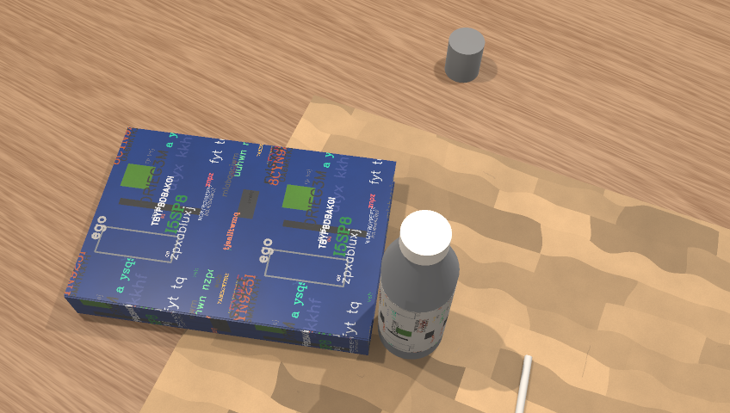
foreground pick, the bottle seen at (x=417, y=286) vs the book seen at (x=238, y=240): the bottle
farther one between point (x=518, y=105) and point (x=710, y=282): point (x=518, y=105)
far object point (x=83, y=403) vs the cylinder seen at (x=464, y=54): the cylinder seen at (x=464, y=54)
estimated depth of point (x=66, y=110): 66.8 centimeters
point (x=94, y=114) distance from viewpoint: 66.6 centimeters
